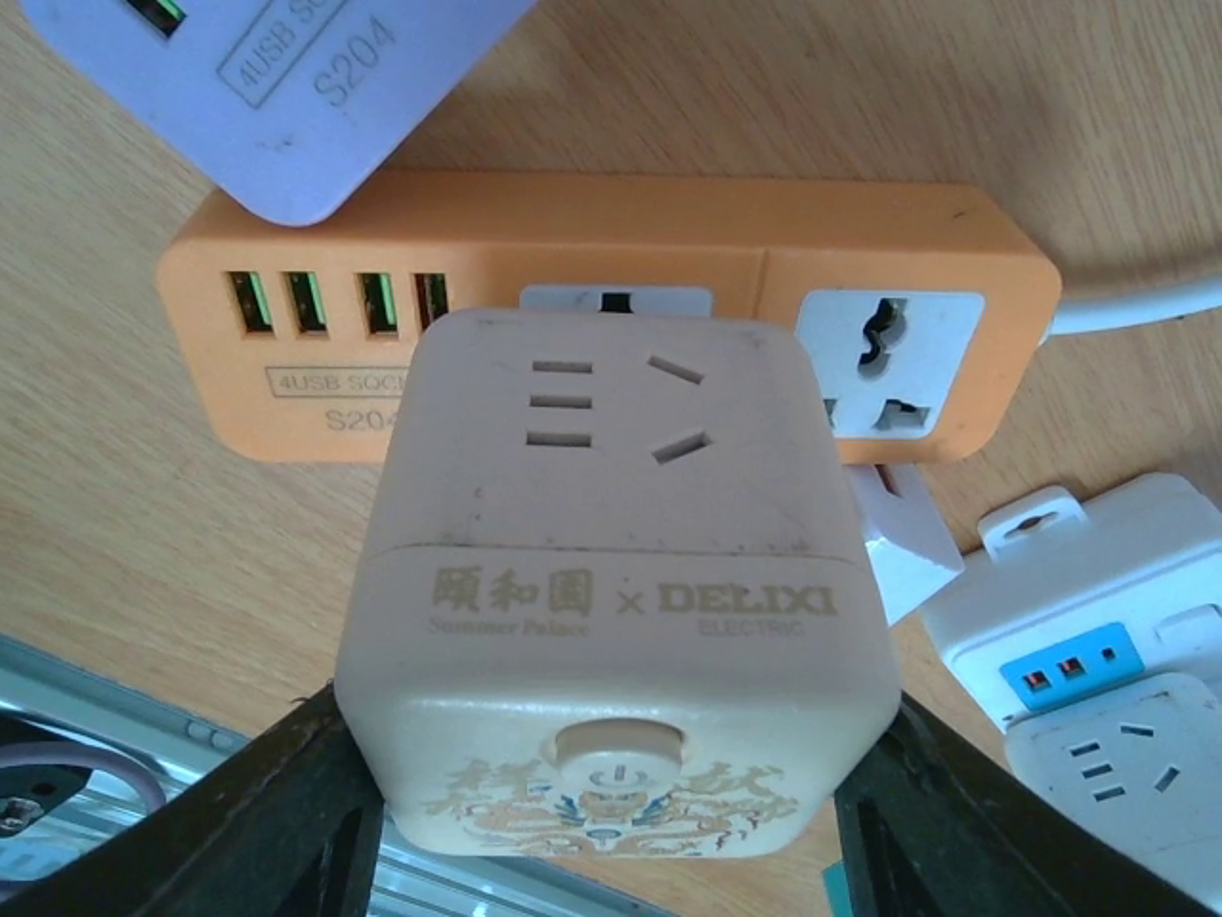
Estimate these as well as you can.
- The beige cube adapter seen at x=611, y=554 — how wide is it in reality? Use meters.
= 0.054
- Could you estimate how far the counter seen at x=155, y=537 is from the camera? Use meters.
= 0.206
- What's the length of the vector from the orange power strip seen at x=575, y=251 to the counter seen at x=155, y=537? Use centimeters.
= 15.6
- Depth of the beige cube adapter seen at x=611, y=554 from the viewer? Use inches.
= 3.1
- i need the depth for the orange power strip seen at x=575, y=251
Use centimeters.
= 12.4
